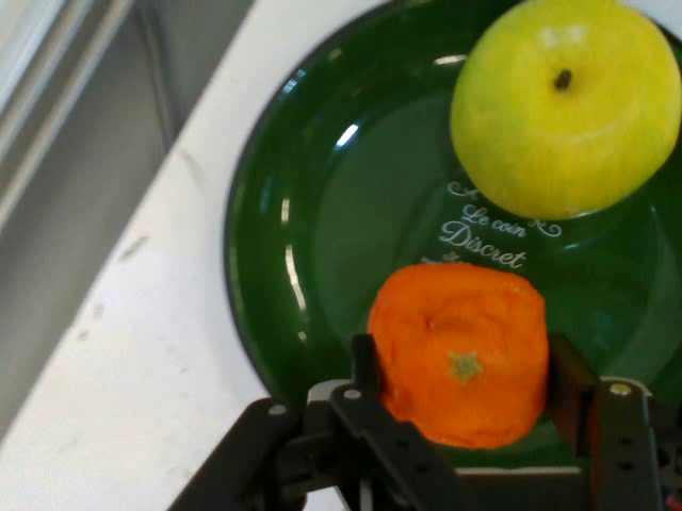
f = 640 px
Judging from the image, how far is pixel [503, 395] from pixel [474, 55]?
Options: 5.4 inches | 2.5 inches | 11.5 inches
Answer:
5.4 inches
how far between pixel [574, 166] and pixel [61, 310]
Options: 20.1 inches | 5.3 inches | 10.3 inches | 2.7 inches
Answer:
20.1 inches
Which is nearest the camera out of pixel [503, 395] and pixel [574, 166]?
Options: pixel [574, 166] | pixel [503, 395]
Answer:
pixel [503, 395]
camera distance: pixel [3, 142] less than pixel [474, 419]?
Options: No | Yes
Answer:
No
